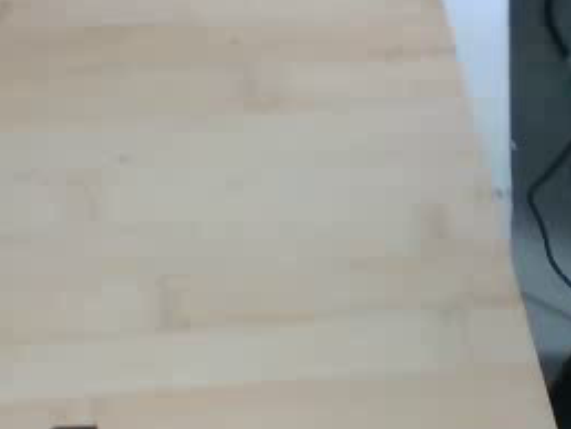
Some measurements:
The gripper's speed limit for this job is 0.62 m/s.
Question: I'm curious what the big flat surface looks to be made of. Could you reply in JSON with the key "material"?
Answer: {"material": "wood"}

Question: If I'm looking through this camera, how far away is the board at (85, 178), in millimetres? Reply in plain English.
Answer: From the lens, the board at (85, 178) is about 529 mm away.

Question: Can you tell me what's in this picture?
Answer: A pale, wood-grained surface with nothing on it fills most of the view, with a white strip along its right edge and dark cords over a grey area beyond.

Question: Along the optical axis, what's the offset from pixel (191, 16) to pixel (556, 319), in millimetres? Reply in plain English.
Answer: How much farther pixel (556, 319) is than pixel (191, 16) from the camera: 982 mm.

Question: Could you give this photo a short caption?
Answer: Bare wooden surface seen from above

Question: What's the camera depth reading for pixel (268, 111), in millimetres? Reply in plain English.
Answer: In camera coordinates, pixel (268, 111) has a depth of 561 mm.

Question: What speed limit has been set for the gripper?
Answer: 0.62 m/s

